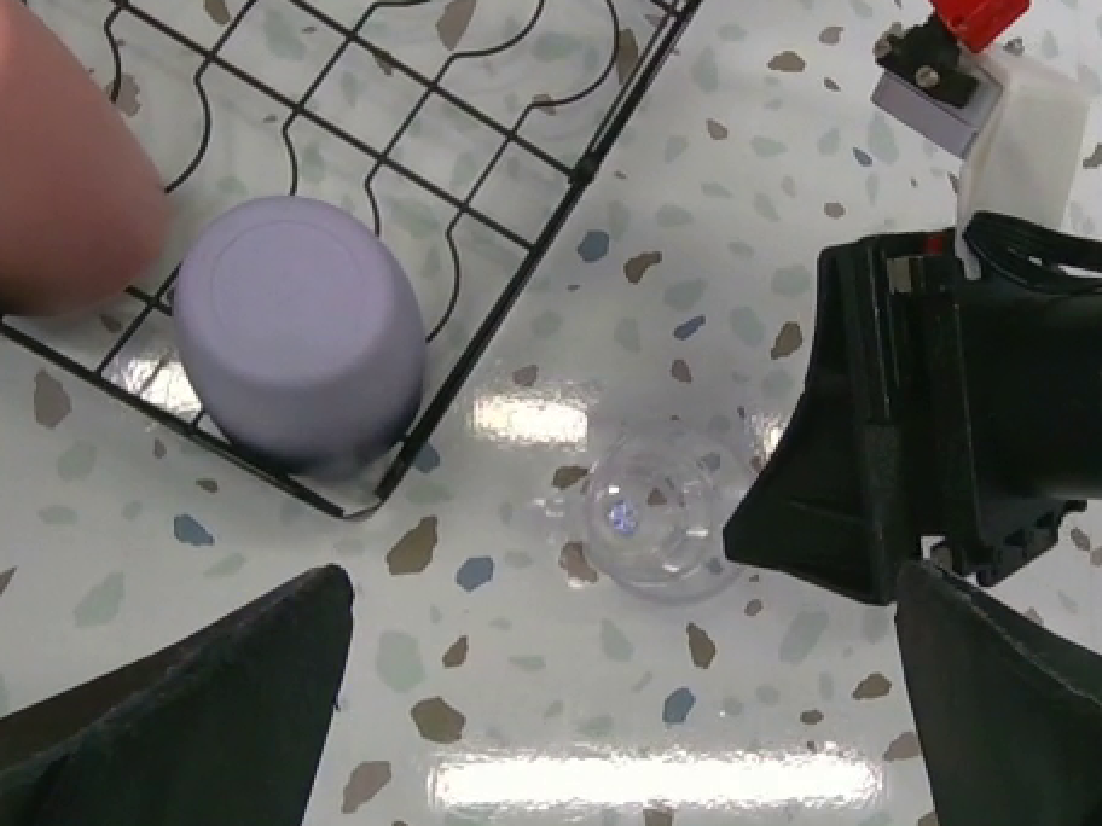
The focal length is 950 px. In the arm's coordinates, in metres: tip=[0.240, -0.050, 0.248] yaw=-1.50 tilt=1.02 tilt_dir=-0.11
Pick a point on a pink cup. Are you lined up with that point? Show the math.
Pink cup: pixel (25, 194)
Going straight down, the gripper lands at: (487, 569)
Error right in the image ≈ -0.135 m
Error up in the image ≈ 0.100 m
Image right, in the arm's axes = (cos(yaw), sin(yaw)) = (cos(-1.50), sin(-1.50)) = (0.071, -0.997)
Image up, in the arm's axes = (-sin(yaw), cos(yaw)) = (0.997, 0.071)
Move = error right · image right + error up · image up = -0.135 · (0.071, -0.997) + 0.100 · (0.997, 0.071) = (0.090, 0.142) m
New position = tip + move = (0.240, -0.050) + (0.090, 0.142) = (0.330, 0.092) m
Length of the move = √(0.090² + 0.142²) = 0.168 m
Lined up (within 0.02 m)? 0.168 ≥ 0.02, so no
